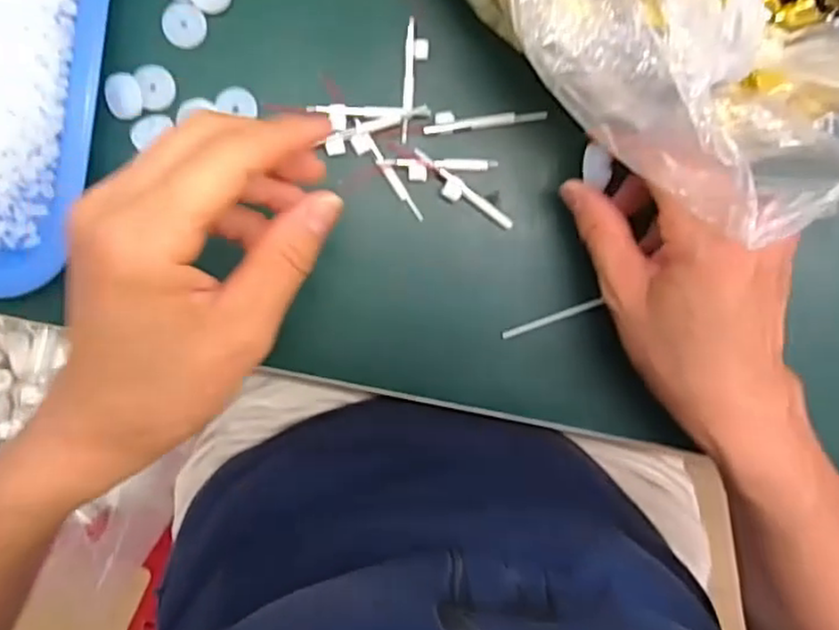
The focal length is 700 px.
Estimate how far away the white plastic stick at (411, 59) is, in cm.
33.9
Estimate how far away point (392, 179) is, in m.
0.339
